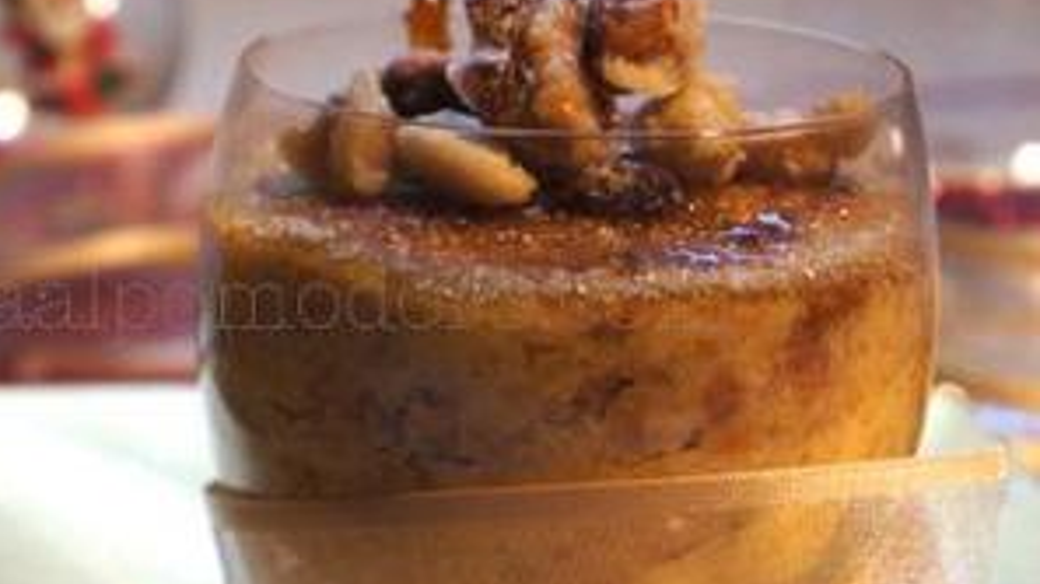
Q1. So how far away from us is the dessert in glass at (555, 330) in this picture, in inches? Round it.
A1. 15 in

